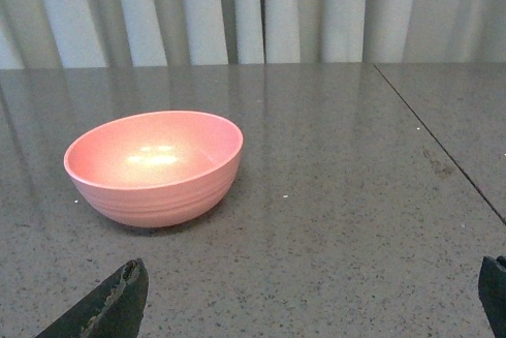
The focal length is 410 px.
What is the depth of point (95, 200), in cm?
28.6
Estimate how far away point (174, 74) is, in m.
0.669
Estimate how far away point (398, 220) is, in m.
0.325
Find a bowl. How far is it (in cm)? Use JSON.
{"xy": [156, 170], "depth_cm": 38.4}
